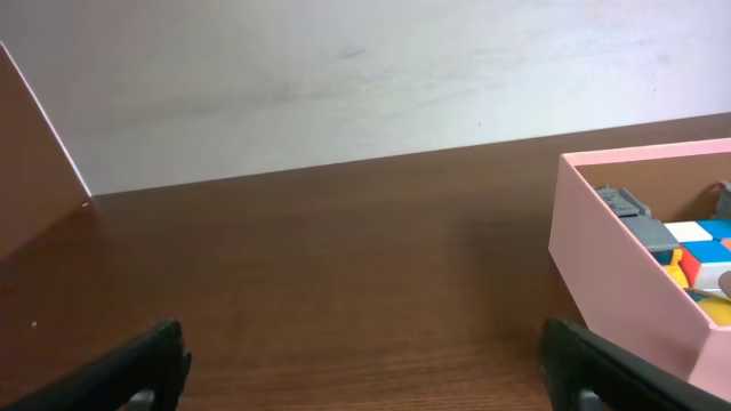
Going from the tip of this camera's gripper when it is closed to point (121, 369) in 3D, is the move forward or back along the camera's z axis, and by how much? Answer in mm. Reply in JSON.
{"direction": "back", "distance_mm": 25}

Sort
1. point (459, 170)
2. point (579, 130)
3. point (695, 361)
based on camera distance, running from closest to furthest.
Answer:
point (695, 361) → point (459, 170) → point (579, 130)

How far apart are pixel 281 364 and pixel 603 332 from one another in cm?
24.1

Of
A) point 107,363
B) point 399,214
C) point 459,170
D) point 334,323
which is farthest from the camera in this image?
point 459,170

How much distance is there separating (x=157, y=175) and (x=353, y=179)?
365mm

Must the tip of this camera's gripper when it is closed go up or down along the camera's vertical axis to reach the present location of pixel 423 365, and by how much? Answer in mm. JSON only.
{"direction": "down", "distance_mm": 87}

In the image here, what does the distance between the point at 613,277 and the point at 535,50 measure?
418mm

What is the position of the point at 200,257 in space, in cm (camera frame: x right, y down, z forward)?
(-20.2, 6.3, 45.1)

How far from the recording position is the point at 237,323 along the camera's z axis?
1.132ft

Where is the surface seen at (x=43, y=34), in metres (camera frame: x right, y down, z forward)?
(-0.485, -0.258, 0.552)

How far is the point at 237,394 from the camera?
0.922ft

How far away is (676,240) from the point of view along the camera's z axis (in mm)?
254

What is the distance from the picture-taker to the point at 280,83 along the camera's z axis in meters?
0.574

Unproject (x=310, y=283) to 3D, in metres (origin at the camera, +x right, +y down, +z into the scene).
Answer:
(-0.058, 0.079, 0.379)

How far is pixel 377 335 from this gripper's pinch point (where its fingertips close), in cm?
22.8

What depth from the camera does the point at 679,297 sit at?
171 mm

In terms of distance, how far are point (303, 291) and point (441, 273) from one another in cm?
13.8

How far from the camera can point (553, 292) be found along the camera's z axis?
320 millimetres

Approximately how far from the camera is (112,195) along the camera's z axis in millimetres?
663

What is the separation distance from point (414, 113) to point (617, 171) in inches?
13.04

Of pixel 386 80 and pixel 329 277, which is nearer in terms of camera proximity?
pixel 329 277

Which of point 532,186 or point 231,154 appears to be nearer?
point 532,186

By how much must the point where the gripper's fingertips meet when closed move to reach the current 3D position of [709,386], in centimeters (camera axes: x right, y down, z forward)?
(16.0, 5.0, 7.5)

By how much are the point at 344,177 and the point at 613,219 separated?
1.328ft

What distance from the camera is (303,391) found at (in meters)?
0.276

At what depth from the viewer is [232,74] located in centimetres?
57.0

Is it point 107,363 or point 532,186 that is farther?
point 532,186
